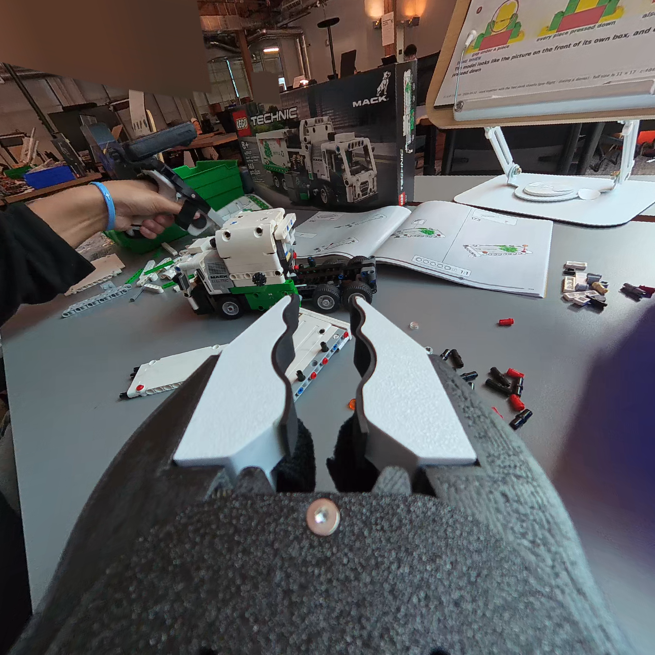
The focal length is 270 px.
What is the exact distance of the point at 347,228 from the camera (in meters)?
0.43

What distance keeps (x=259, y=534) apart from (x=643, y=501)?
19.2 cm

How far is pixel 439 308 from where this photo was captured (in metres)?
0.27

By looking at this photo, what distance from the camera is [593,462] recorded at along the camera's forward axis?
0.15 metres

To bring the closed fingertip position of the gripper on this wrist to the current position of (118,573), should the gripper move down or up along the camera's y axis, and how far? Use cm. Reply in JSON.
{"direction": "down", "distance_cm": 5.4}

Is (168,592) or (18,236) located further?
(18,236)

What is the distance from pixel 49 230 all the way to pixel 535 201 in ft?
2.08

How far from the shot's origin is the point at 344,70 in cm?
430.3

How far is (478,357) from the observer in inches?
8.47

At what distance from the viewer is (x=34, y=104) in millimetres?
2858

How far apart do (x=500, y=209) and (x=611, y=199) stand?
0.417 feet

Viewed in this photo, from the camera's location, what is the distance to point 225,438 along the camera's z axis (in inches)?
2.65

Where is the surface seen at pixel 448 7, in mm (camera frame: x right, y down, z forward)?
(2120, -5607, 4818)

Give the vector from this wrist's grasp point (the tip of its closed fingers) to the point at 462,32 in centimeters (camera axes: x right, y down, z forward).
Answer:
(17.9, -37.6, 21.2)

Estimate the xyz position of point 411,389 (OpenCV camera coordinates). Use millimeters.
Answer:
(25, 18, 81)

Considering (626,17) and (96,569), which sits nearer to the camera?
(96,569)

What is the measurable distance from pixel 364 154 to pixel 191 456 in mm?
494

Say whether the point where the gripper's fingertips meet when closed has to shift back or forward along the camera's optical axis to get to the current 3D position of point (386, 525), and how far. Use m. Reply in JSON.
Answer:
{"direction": "back", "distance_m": 0.104}

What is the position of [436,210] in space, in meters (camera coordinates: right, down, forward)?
(0.154, -0.165, 0.387)

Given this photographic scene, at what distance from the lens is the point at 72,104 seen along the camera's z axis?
16.345 ft

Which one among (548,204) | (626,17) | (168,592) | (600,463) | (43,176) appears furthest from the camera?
(43,176)

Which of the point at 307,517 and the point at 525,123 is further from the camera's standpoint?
the point at 525,123

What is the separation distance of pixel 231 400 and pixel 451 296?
0.844 ft

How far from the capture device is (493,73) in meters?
0.34

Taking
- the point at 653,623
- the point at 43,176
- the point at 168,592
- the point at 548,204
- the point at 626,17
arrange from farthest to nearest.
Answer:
the point at 43,176
the point at 548,204
the point at 626,17
the point at 653,623
the point at 168,592

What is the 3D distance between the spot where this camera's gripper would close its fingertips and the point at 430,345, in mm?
124

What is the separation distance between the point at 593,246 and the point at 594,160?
2.30 metres
